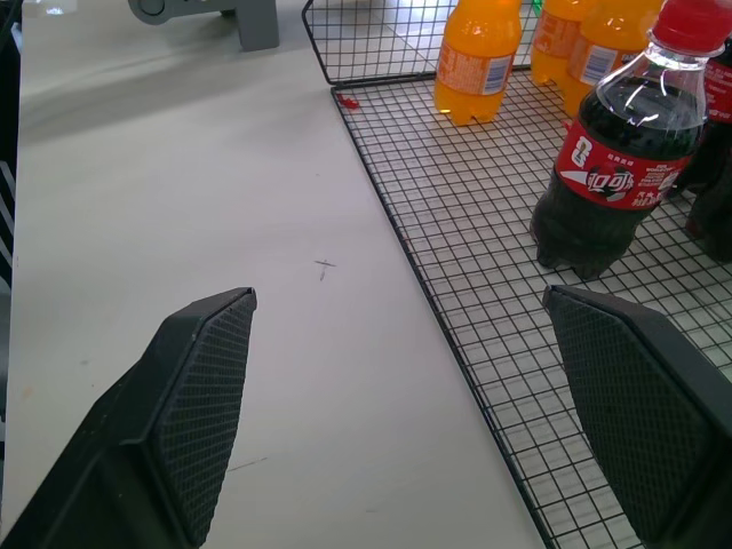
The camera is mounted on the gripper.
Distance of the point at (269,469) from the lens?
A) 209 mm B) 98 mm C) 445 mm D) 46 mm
A) 209 mm
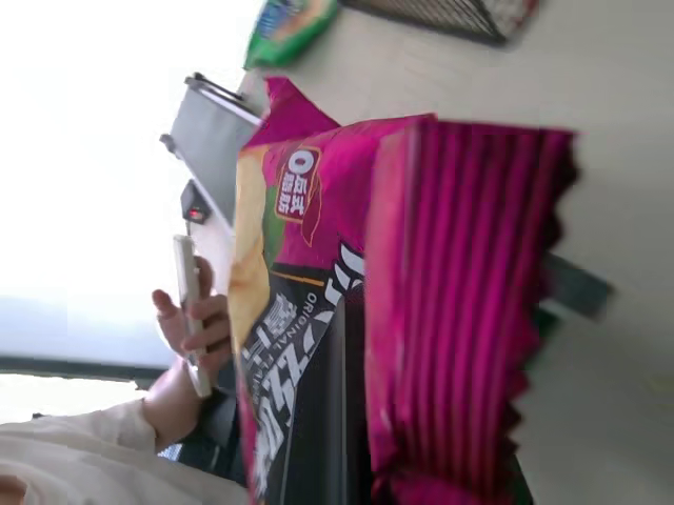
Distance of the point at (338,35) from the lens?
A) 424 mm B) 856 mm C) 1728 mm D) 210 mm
A) 424 mm
